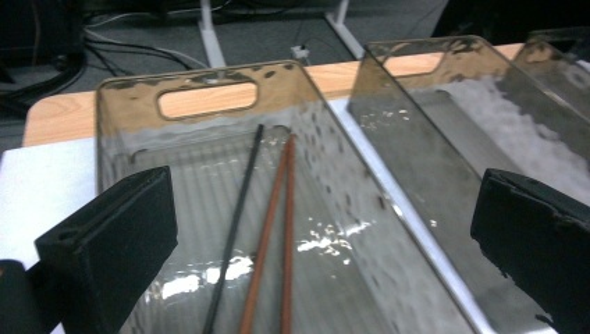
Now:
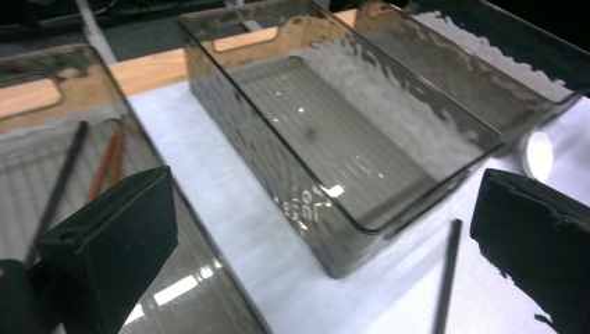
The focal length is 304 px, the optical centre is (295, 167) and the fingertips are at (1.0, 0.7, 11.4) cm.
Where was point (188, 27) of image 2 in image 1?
[373, 52]
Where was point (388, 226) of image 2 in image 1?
out of view
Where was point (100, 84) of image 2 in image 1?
[290, 94]
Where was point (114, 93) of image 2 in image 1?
[303, 104]
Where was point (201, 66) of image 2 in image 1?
[375, 88]
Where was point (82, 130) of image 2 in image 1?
[260, 132]
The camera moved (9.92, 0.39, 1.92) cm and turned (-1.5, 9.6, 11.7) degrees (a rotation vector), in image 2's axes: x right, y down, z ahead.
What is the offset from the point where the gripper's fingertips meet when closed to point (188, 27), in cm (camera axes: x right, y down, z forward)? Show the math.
Same point in image 1: (373, 52)
Lens distortion: small
With the camera's turn undone = (373, 52) rotated by (1.5, -9.6, -11.7) degrees = (296, 37)
Parallax in x = 296 - 188 = 108 px
Pixels from centre = 296 - 295 = 1 px
Depth = (focal length × move right - pixels from centre × move ahead) / parallax = (304 × 9.92 - 1 × 1.92) / 108 = (3015.68 - 1.92) / 108 = 3013.76 / 108 = 27.9 cm
Right of the camera ≈ -9.9 cm
Down from the camera ≈ -13.1 cm
From the fingertips = (right, down, depth) - fingertips = (-9.9, -13.1, 27.9) - (1.0, 0.7, 11.4) = (-10.9, -13.8, 16.5) cm
Between the fingers? no
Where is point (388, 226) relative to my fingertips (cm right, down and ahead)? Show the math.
Same point in image 1: out of view, so can't triangulate
Depth by eye ≈ 16.6 cm
Right of the camera = (x - centre x) × depth / focal length = (388 - 295) × 16.6 / 304 = 5.1 cm
Down from the camera = (y - centre y) × depth / focal length = (226 - 167) × 16.6 / 304 = 3.2 cm
From the fingertips = (right, down, depth) - fingertips = (5.1, 3.2, 16.6) - (1.0, 0.7, 11.4) = (4.1, 2.5, 5.2) cm
Between the fingers? no
